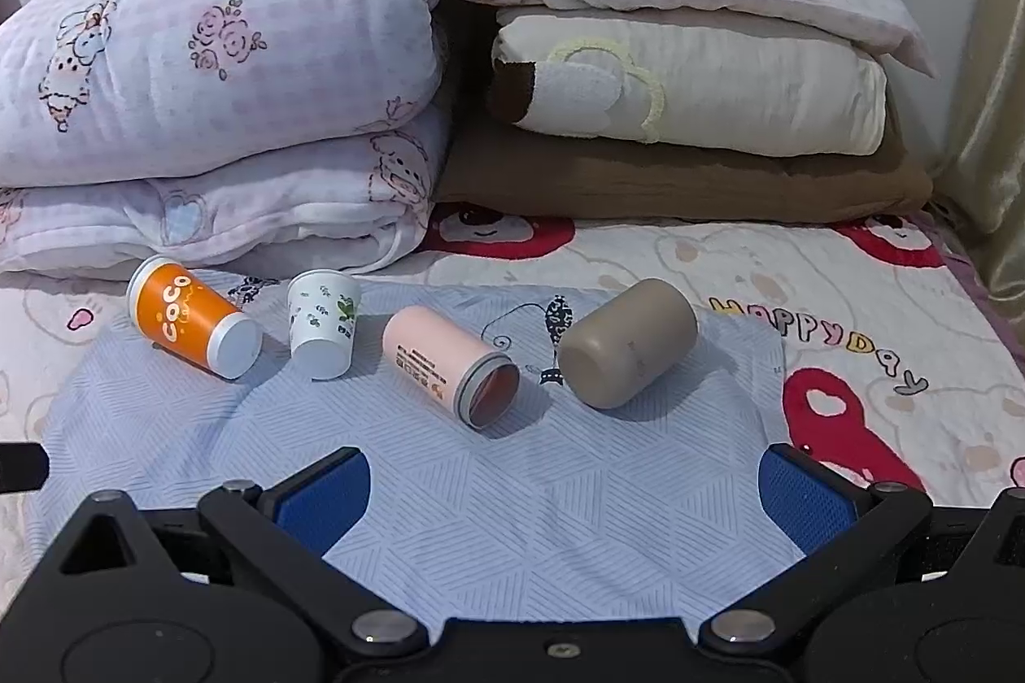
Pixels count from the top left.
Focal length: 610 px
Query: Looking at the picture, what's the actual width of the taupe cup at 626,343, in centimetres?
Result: 7.6
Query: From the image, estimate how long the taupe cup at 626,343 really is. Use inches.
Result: 4.8
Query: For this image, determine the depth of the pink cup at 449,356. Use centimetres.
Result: 45.8
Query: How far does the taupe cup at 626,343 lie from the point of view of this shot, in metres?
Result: 0.466
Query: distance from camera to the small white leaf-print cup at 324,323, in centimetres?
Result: 48.8
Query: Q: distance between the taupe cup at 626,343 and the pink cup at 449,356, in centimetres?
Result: 13.6
